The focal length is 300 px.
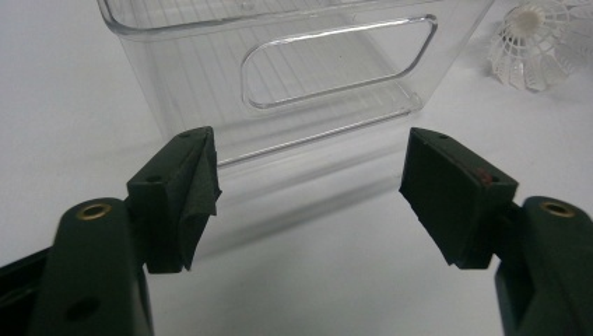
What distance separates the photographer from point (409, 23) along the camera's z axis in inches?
4.69

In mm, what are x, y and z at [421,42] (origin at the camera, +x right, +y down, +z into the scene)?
(60, -59, 143)

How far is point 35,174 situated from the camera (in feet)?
0.455

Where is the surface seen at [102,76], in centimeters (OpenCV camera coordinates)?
(-11.2, -5.3, 17.5)

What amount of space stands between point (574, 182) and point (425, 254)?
11.1cm

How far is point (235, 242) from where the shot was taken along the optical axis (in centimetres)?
13.3

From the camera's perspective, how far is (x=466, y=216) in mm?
78

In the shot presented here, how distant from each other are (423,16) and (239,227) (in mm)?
116

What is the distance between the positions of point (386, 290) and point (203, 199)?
0.089 meters

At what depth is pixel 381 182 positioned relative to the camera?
6.24 inches

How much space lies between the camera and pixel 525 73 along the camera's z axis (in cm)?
22.1

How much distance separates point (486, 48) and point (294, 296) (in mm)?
241

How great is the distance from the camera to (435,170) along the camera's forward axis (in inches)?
3.54

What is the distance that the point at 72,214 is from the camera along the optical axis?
69mm

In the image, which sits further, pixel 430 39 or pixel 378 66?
pixel 378 66

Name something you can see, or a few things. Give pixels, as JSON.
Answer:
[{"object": "clear plastic bin", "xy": [280, 63]}]

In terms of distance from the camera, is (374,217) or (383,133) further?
(383,133)

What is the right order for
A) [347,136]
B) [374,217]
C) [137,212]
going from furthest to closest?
[347,136], [374,217], [137,212]
